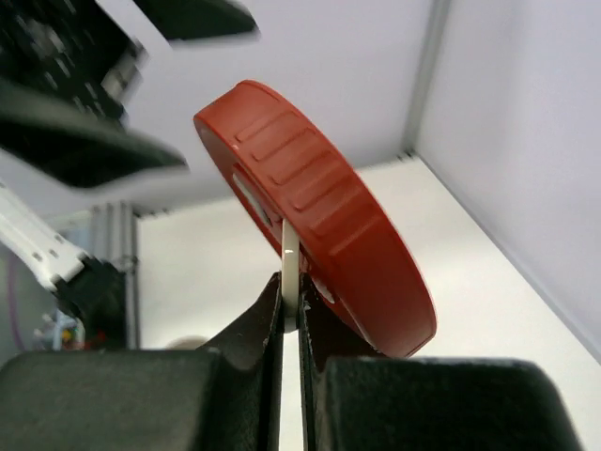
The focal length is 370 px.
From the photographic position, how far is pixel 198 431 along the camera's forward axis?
0.030m

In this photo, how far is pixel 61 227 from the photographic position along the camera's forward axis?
79.7 centimetres

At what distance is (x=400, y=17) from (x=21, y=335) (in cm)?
93.2

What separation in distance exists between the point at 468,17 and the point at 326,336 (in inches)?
31.92

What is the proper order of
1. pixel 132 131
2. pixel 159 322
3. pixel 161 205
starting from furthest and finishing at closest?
pixel 161 205 > pixel 132 131 > pixel 159 322

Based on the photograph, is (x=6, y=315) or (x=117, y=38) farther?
(x=6, y=315)

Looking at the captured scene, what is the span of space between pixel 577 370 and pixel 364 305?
650 millimetres

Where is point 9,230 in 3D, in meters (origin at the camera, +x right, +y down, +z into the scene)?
(-0.387, 0.003, 0.485)

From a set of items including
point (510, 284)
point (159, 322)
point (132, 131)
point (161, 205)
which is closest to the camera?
point (159, 322)

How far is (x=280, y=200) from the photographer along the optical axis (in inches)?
4.27

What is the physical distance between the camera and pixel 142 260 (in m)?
0.738

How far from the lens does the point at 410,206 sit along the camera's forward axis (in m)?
0.829

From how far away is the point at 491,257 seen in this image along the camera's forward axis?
28.67 inches

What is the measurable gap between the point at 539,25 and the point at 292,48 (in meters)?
0.421

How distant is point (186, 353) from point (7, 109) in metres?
0.179

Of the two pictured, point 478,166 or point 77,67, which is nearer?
point 77,67

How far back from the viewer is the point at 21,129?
0.562 feet

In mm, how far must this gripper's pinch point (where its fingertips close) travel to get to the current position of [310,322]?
56

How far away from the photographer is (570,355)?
592mm

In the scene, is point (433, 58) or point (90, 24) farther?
point (433, 58)

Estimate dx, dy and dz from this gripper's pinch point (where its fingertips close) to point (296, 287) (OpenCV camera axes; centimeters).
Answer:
(0.2, -0.1, -2.8)

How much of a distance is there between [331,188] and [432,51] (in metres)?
0.836

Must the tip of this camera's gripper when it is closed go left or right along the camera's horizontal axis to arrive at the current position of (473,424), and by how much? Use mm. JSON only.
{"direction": "right", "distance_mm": 18}

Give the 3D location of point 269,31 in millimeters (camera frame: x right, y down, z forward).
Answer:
(-57, -372, 690)

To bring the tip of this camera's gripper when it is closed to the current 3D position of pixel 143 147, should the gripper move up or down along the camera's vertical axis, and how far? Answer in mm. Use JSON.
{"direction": "up", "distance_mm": 57}

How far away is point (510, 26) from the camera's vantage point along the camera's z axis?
2.017 feet

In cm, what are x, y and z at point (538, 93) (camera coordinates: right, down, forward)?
(38.8, -22.0, 59.3)
